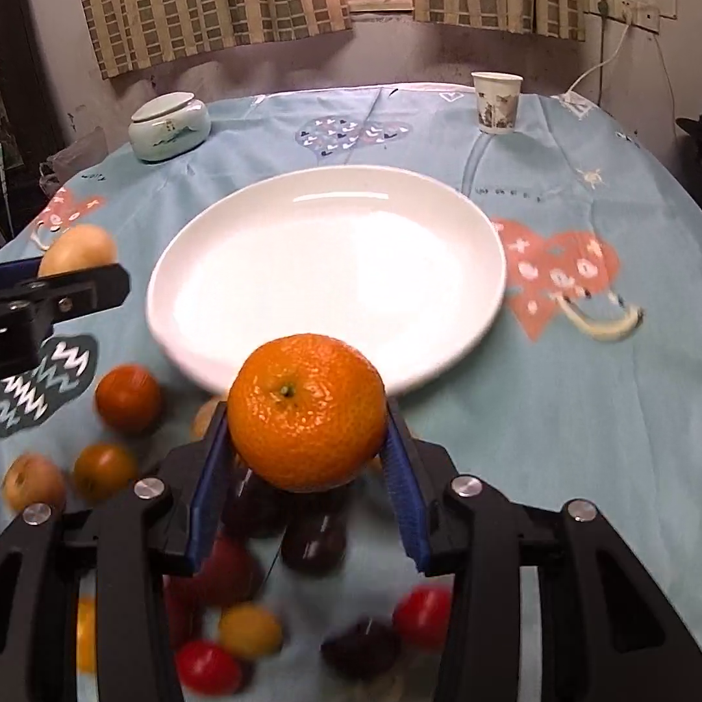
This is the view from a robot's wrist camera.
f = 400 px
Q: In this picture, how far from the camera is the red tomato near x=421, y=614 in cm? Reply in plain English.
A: The camera sees the red tomato near x=421, y=614 at a depth of 12.0 centimetres.
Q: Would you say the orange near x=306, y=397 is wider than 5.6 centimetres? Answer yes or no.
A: No
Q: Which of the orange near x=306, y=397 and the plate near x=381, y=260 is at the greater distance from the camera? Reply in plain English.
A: Of the orange near x=306, y=397 and the plate near x=381, y=260, the one sitting further away is the plate.
